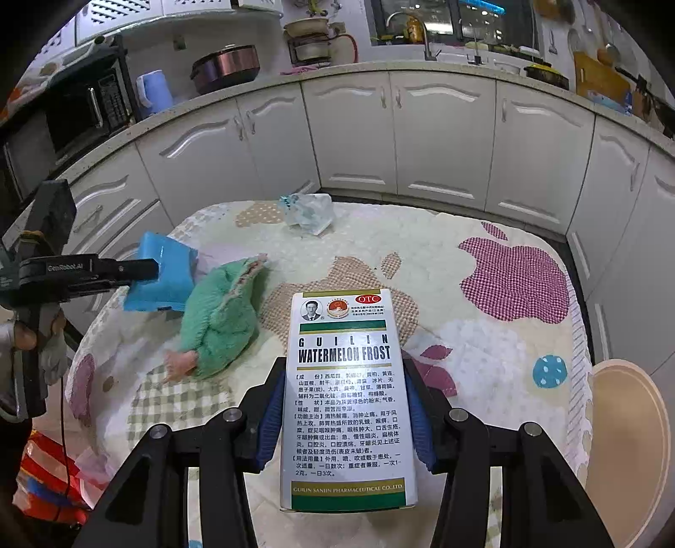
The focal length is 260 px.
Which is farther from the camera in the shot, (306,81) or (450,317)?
(306,81)

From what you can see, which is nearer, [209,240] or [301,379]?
[301,379]

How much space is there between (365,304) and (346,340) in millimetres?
22

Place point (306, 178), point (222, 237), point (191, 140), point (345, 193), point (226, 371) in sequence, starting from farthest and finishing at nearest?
point (345, 193)
point (306, 178)
point (191, 140)
point (222, 237)
point (226, 371)

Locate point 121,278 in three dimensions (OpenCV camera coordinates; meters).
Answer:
(-0.197, -0.019, 0.174)

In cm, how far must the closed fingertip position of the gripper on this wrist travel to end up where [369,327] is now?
2.9

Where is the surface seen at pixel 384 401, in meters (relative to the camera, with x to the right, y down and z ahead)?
(0.018, 0.040, 0.096)

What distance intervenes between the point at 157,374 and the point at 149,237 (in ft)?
0.47

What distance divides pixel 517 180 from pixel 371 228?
1080 mm

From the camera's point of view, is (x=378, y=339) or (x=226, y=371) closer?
(x=378, y=339)

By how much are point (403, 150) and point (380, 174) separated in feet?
0.65

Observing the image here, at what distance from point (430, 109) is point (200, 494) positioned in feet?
4.13

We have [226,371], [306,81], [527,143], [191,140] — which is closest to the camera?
[226,371]

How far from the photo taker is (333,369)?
10.7 centimetres

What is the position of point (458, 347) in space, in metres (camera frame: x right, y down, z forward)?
(0.087, 0.035, 0.175)

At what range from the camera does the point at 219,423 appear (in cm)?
7.1

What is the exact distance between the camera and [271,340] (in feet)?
0.67

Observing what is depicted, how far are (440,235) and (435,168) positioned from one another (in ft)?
3.38

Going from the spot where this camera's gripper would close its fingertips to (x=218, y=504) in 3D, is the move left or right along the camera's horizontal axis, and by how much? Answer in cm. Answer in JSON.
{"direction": "left", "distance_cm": 2.9}

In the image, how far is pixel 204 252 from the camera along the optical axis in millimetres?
316

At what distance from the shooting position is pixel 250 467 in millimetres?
63

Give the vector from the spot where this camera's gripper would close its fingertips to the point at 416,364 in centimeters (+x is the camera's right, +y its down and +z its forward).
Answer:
(5.2, 0.8, 4.3)

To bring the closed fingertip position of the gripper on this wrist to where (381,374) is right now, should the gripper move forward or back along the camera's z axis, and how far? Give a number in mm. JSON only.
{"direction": "back", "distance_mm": 26}

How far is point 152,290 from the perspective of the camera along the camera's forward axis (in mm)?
203

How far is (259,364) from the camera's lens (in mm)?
189

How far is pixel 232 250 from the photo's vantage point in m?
0.30

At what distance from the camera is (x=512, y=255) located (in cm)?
23.0
